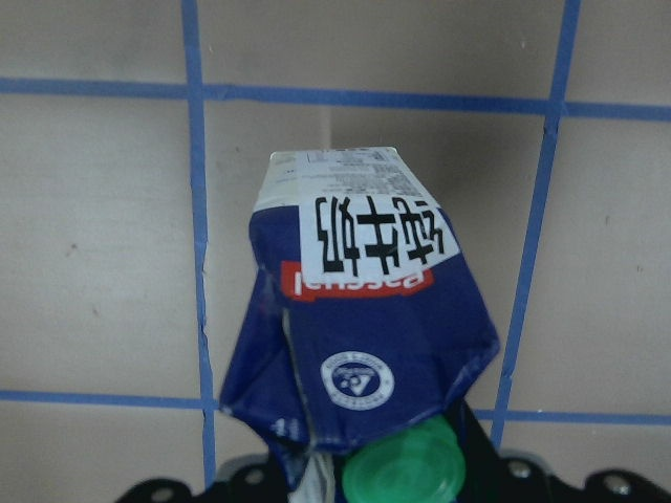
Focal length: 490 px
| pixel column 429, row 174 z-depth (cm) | 33.5 |
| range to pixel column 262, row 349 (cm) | 12.6 |
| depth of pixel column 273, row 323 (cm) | 13.4 |
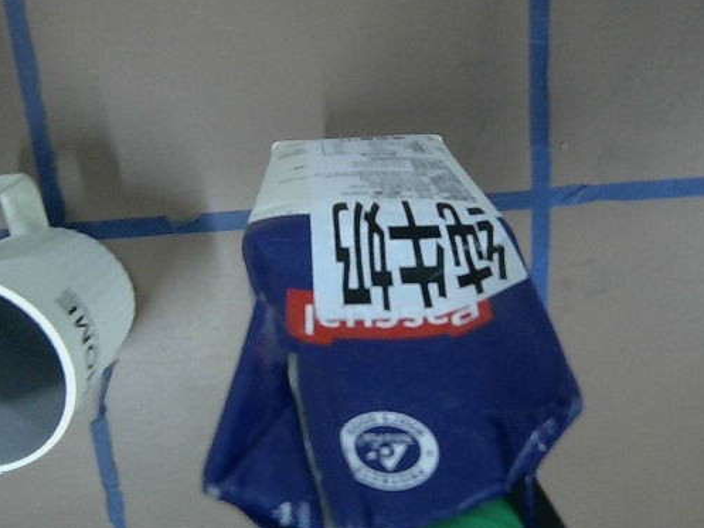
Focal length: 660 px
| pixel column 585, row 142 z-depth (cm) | 33.1 |
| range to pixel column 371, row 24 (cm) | 31.3 |
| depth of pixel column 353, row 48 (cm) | 31.6 |
